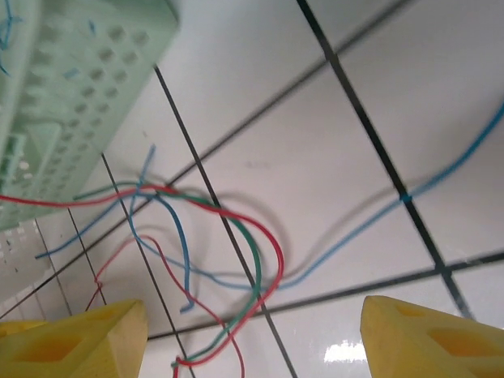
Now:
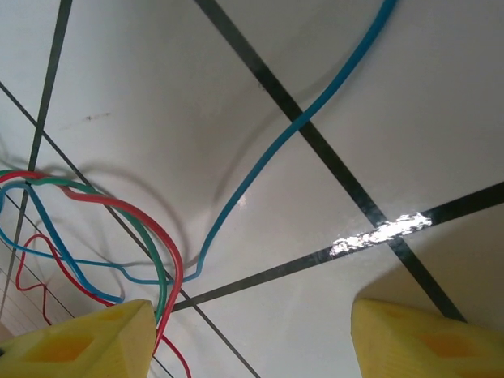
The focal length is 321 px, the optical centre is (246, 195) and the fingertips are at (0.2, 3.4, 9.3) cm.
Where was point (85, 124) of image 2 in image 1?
[243, 168]
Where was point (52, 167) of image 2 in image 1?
[190, 188]
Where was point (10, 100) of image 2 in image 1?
[183, 137]
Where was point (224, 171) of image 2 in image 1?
[339, 218]
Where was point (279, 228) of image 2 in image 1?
[369, 259]
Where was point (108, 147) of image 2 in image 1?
[254, 185]
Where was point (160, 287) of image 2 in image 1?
[253, 290]
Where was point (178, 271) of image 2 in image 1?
[278, 277]
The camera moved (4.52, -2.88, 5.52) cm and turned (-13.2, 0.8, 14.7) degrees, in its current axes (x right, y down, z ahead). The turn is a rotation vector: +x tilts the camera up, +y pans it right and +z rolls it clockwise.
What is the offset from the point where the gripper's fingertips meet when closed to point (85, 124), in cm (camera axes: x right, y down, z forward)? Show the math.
In image 1: (243, 168)
Lens distortion: small
With the camera's turn undone = (243, 168) rotated by (13.2, -0.8, -14.7) degrees = (221, 94)
Disparity in x = 221 - 85 = 136 px
Pixels from centre = 221 - 246 = -25 px
Depth = (focal length × move right - pixels from centre × move ahead) / disparity = (321 × 4.52 - (-25) × 5.52) / 136 = (1450.92 - (-138)) / 136 = 1588.92 / 136 = 11.7 cm
Right of the camera = (x - centre x) × depth / focal length = (85 - 246) × 11.7 / 321 = -5.9 cm
Down from the camera = (y - centre y) × depth / focal length = (124 - 195) × 11.7 / 321 = -2.6 cm
Offset = (right, down, depth) - fingertips = (-5.9, -2.6, 11.7) - (0.2, 3.4, 9.3) = (-6.1, -6.0, 2.4) cm
If I closed now, would that point be between the fingertips? no
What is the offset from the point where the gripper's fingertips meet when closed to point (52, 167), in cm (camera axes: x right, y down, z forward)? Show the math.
In image 1: (190, 188)
Lens distortion: small
With the camera's turn undone = (190, 188) rotated by (13.2, -0.8, -14.7) degrees = (174, 129)
Disparity in x = 174 - 52 = 122 px
Pixels from centre = 174 - 246 = -72 px
Depth = (focal length × move right - pixels from centre × move ahead) / disparity = (321 × 4.52 - (-72) × 5.52) / 122 = (1450.92 - (-397.44)) / 122 = 1848.36 / 122 = 15.2 cm
Right of the camera = (x - centre x) × depth / focal length = (52 - 246) × 15.2 / 321 = -9.2 cm
Down from the camera = (y - centre y) × depth / focal length = (167 - 195) × 15.2 / 321 = -1.3 cm
Offset = (right, down, depth) - fingertips = (-9.2, -1.3, 15.2) - (0.2, 3.4, 9.3) = (-9.4, -4.7, 5.9) cm
If I closed now, would that point be between the fingertips? no
